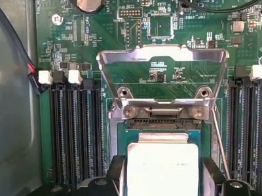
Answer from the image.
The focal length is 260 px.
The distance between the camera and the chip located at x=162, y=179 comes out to 14.0 cm.
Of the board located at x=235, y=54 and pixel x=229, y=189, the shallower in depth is pixel x=229, y=189.
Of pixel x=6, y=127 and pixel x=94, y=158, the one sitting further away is pixel x=94, y=158.
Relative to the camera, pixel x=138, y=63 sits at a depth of 17.9 cm.
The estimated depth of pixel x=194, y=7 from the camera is 15.2 cm.
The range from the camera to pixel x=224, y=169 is 17.4 cm.
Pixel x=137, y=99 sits 17.4 cm from the camera.
